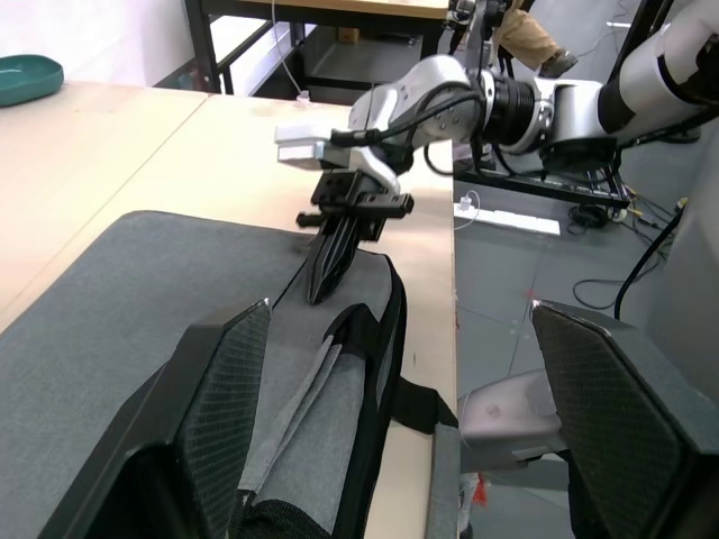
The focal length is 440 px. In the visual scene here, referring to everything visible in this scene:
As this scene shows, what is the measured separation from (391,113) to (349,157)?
0.046m

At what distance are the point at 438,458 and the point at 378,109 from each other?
258 millimetres

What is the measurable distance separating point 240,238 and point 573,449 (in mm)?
360

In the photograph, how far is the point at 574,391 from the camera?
84mm

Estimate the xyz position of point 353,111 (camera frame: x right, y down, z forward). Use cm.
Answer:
(-0.4, -13.7, 37.7)

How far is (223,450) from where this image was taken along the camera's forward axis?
2.83 inches

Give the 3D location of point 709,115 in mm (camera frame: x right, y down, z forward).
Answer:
(246, -109, 302)

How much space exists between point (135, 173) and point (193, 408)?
0.570 metres

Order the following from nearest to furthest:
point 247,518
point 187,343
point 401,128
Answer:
point 187,343, point 247,518, point 401,128

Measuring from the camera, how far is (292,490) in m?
0.241

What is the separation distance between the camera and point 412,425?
0.305 metres

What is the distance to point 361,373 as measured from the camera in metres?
0.301

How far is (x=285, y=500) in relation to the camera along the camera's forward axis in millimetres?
236

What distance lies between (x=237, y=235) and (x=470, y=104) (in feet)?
0.760

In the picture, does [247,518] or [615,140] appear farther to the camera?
[615,140]

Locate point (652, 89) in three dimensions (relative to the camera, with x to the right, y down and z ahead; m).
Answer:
(0.210, -0.130, 0.309)

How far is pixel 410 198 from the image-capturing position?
1.134ft

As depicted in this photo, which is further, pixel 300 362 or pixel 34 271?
pixel 34 271

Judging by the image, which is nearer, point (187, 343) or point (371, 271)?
point (187, 343)

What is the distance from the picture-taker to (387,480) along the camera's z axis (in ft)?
0.916

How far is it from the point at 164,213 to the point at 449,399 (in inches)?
12.92

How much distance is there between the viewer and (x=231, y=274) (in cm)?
37.0

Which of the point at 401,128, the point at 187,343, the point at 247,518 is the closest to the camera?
the point at 187,343
